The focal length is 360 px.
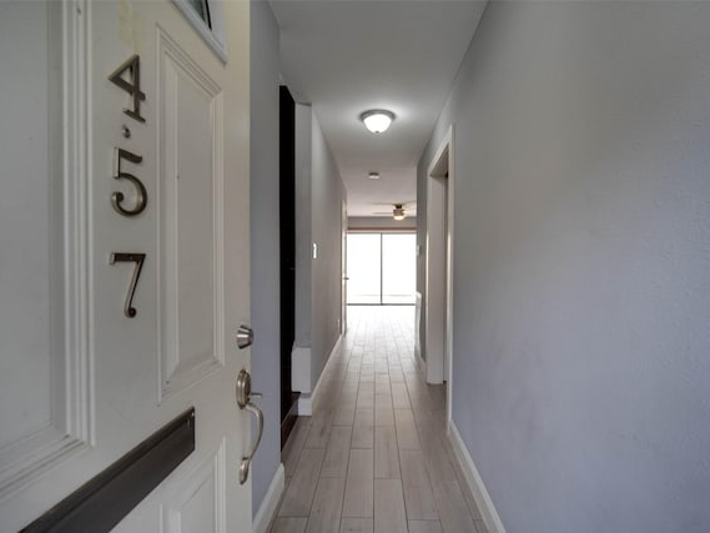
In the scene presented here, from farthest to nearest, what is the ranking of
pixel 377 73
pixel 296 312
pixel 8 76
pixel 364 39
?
pixel 296 312, pixel 377 73, pixel 364 39, pixel 8 76

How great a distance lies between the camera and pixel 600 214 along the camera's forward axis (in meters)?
0.85

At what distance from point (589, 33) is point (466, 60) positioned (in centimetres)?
138

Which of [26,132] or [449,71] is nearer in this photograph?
[26,132]

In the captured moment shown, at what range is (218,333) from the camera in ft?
2.40

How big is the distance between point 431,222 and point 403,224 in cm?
606

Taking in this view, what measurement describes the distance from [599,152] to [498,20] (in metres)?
1.08

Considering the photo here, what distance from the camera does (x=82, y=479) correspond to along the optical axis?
0.40 meters

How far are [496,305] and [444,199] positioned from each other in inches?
86.2

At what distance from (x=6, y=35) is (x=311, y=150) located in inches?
107

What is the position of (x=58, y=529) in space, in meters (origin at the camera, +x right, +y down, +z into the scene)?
(-0.30, 0.26, 0.37)

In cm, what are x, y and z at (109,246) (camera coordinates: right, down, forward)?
(-30, -2, 45)

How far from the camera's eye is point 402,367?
4.13 m

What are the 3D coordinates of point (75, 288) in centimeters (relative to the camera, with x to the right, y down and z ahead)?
(-31, 3, 41)

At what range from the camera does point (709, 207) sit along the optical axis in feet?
1.91

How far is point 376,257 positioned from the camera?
991 centimetres

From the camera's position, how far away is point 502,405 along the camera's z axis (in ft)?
4.92

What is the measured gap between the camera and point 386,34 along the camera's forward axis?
1955mm

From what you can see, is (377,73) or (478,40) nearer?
(478,40)

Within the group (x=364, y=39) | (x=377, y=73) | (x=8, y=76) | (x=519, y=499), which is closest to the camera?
(x=8, y=76)

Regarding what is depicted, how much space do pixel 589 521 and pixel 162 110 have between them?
1.29 meters

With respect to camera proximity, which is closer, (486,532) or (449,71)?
(486,532)

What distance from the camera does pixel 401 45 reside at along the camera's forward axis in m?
2.06
